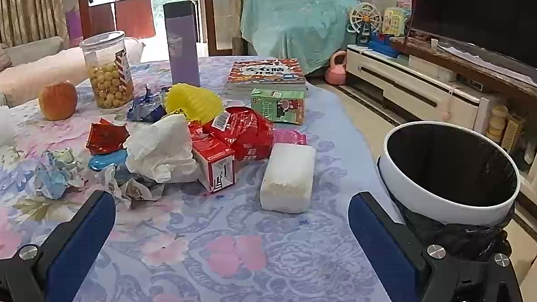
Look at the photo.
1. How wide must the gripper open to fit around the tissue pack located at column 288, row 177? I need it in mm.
46
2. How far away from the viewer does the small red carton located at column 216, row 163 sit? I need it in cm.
26.5
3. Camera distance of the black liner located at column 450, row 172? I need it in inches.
11.2
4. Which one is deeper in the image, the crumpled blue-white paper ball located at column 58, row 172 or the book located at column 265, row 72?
book
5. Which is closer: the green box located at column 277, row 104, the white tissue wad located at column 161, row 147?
white tissue wad
